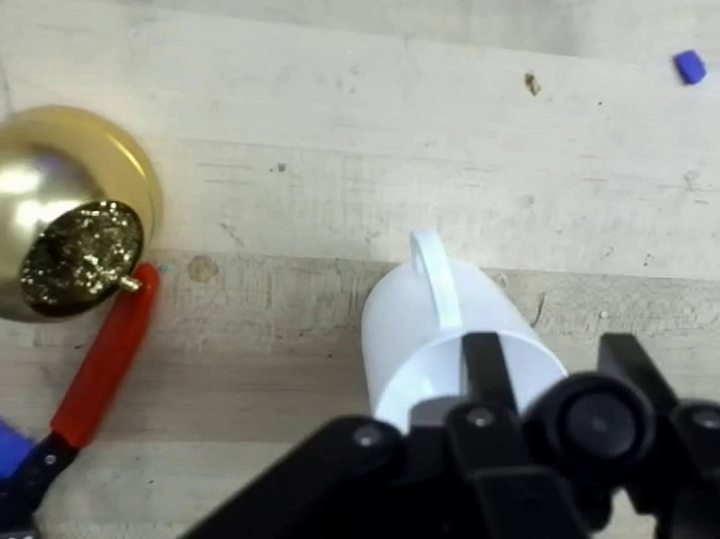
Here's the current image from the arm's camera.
The point at 526,306 from the point at 131,144, distance? Report lengths in inches. Round it.
About 7 inches.

how far away is the point at 155,216 from the camera in this shot
Report lengths in inches. Round it.
About 12 inches.

How far from the camera would you say the point at 428,165 is? Report lengths in inches. Round it.
About 13 inches.

I want to know how far the point at 601,41 is from the camera. Report lengths in inches. Round it.
About 12 inches.

